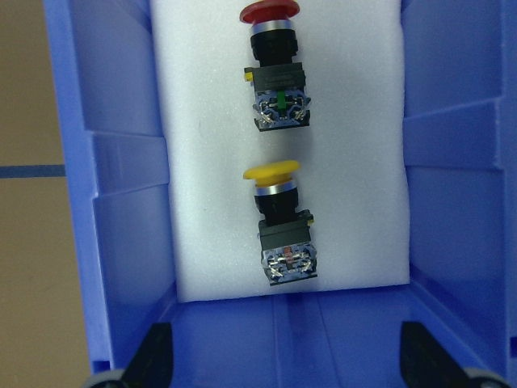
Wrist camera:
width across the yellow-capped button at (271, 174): 0.6in
